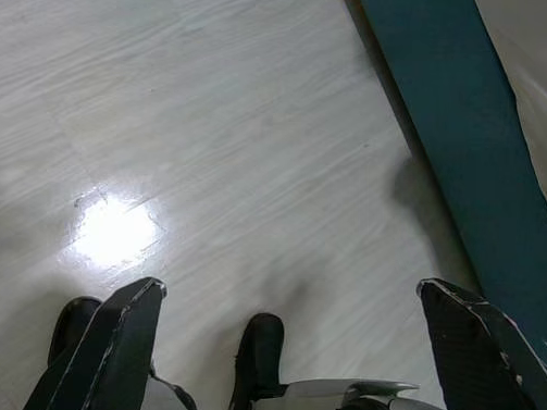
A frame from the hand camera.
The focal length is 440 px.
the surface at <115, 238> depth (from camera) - 24 inches
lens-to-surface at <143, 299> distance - 4 inches
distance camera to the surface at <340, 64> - 31 inches
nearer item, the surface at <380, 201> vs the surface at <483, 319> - The surface at <483, 319>
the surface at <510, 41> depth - 23 inches
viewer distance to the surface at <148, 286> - 4 inches
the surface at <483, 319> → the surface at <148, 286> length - 3 inches
